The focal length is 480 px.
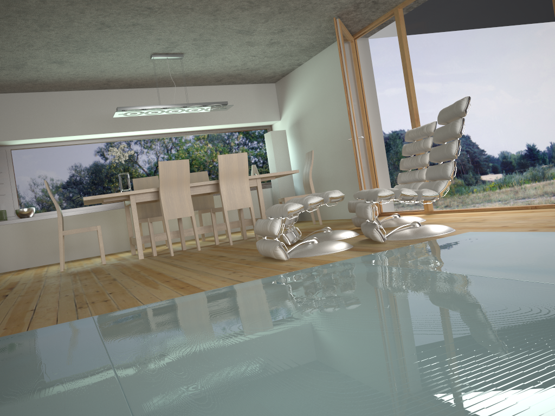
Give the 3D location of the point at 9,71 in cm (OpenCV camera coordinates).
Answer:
(-325, -148, 582)

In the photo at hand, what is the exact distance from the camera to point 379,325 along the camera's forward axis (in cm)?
150

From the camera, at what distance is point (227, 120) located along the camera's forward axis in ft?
26.3

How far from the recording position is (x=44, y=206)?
717 cm

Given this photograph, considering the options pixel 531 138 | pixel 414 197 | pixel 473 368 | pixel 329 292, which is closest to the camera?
pixel 473 368

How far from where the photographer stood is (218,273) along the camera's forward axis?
321 centimetres

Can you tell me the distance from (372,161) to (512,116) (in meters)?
2.21

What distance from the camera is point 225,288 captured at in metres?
2.60

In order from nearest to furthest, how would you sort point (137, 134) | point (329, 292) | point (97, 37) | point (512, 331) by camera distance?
1. point (512, 331)
2. point (329, 292)
3. point (97, 37)
4. point (137, 134)

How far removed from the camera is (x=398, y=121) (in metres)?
20.0

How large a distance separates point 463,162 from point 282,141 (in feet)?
11.4

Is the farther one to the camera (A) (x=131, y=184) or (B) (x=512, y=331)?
(A) (x=131, y=184)

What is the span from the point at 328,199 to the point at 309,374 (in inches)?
89.8

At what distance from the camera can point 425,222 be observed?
459 centimetres

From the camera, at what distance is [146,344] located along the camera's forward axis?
5.53 ft

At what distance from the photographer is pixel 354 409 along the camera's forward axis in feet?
3.15

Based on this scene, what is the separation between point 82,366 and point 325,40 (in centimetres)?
571

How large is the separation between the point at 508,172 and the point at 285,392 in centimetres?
414

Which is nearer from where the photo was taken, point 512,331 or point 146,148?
point 512,331

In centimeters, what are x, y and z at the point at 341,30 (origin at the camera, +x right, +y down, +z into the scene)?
(75, -191, 563)

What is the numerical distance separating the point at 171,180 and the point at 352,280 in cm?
332

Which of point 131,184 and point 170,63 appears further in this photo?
point 131,184

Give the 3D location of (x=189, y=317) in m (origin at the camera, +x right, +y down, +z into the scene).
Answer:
(-0.37, 0.52, 2.02)
